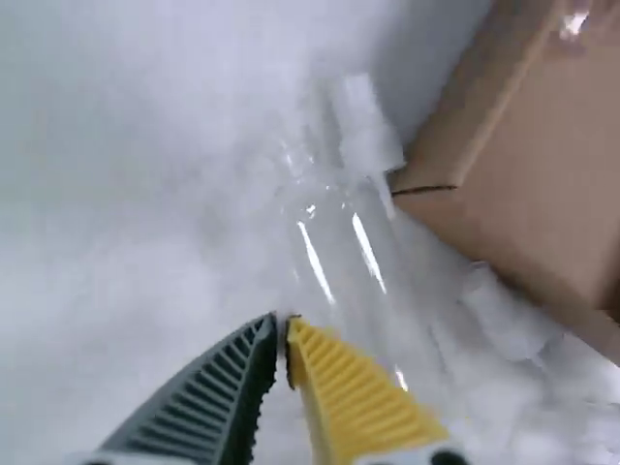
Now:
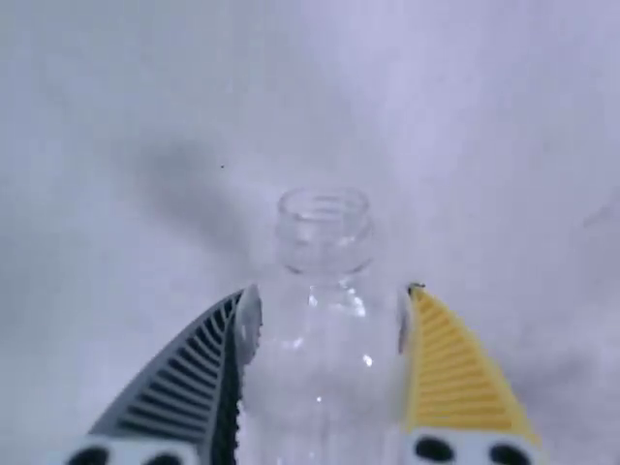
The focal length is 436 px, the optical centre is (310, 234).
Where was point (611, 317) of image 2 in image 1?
[279, 75]
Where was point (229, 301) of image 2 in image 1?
on the gripper
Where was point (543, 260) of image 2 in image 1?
[193, 28]
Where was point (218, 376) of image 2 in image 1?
on the gripper
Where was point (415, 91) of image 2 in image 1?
out of view
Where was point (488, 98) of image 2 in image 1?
out of view
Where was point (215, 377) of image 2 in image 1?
on the gripper
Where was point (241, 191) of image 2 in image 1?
out of view
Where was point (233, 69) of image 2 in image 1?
out of view
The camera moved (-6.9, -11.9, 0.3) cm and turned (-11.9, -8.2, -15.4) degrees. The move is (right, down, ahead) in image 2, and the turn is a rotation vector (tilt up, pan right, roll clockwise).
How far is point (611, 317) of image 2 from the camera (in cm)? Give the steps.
Match in image 1: (279, 75)
Lens distortion: small
Without the rotation = (279, 75) rotated by (11.9, 8.2, 15.4) degrees = (403, -33)
Shift in y = -33 - 317 = -350 px
Pixels from centre = -33 - 234 = -267 px
Depth = (focal length * move down - pixels from centre * move ahead) / shift = (436 * (-11.9) - (-267) * 0.3) / (-350) = (-5188.4 - (-80.1)) / (-350) = -5108.3 / (-350) = 14.6 cm
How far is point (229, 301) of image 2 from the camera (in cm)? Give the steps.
Match in image 1: it moves with the camera, so can't triangulate
Depth by eye ≈ 11.7 cm
